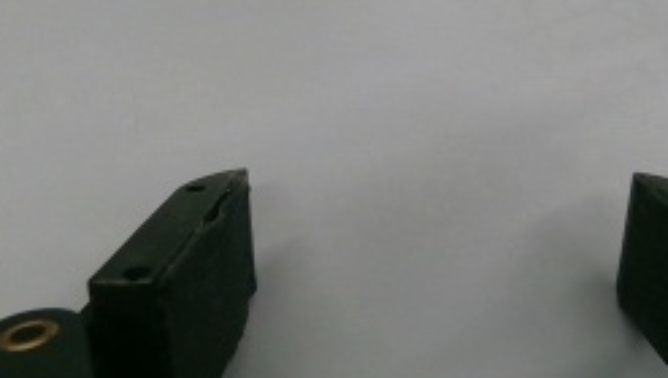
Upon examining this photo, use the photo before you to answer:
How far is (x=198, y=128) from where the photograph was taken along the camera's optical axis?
0.131 metres

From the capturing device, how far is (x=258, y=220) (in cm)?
12.0

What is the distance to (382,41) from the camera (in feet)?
0.454

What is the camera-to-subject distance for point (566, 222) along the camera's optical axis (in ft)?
0.373

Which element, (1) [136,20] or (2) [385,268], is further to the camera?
(1) [136,20]

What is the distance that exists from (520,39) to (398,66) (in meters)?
0.030

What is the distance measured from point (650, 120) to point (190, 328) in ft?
0.344

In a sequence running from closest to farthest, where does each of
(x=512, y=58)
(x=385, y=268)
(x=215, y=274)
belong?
1. (x=215, y=274)
2. (x=385, y=268)
3. (x=512, y=58)

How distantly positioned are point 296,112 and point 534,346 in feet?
0.227

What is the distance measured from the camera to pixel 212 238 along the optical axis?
79 mm

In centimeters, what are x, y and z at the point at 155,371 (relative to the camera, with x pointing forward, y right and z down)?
(6.8, -2.0, 2.1)

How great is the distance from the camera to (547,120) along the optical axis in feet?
0.410

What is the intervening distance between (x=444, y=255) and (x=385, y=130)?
0.031 m

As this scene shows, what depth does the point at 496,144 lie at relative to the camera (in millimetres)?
123

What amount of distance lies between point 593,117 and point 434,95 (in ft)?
0.116

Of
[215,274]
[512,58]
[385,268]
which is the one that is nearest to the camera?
[215,274]

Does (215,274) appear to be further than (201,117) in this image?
No

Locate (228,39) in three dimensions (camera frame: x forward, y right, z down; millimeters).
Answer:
(142, -25, -36)

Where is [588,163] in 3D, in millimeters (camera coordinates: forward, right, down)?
(119, 53, -5)

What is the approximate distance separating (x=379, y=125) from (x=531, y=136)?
0.033 metres

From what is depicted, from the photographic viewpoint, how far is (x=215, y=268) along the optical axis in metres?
0.080

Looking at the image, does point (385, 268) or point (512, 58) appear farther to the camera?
point (512, 58)

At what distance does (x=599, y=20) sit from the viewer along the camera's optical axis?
0.137 meters
